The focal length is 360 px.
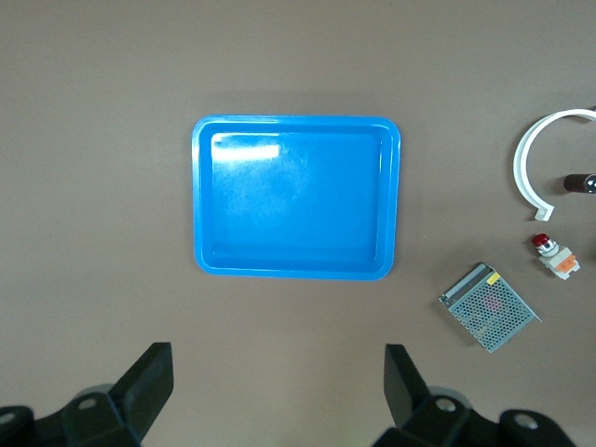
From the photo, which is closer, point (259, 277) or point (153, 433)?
point (259, 277)

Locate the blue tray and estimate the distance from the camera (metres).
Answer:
(296,269), 0.612 metres

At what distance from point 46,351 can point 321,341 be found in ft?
1.721

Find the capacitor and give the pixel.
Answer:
(583,182)

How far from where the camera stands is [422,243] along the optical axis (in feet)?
2.027

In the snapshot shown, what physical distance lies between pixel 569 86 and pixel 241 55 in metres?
0.527

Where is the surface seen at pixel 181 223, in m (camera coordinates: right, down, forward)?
(-0.210, -0.006, 0.632)

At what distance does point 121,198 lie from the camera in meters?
0.630

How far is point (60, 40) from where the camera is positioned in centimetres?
59.4

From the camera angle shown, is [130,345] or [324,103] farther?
[130,345]

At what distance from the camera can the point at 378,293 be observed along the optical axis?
0.635 m

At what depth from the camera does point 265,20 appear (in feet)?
1.885

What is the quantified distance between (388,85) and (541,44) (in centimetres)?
24.4

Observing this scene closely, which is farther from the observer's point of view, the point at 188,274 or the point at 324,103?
the point at 188,274

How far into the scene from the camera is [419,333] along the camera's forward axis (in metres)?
0.643

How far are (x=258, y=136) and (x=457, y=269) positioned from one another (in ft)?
1.345

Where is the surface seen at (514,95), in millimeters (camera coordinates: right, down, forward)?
(343, -212, 575)

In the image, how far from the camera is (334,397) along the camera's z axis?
669mm

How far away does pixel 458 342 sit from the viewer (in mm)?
642
